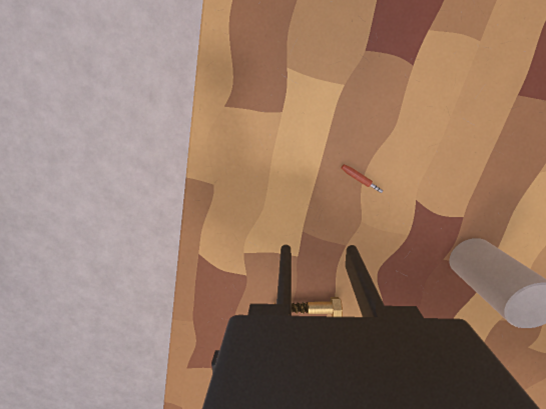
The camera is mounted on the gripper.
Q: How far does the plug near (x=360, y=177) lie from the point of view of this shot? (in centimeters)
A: Somewhere near 21.2 cm.
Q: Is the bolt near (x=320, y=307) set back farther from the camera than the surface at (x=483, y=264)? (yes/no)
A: yes
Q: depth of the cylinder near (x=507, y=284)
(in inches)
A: It's 7.2 in away.
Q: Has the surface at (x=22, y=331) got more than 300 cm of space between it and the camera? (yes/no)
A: no
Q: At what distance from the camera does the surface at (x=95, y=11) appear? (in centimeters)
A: Approximately 75.5 cm.
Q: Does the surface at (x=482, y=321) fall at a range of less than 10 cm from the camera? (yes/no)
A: no
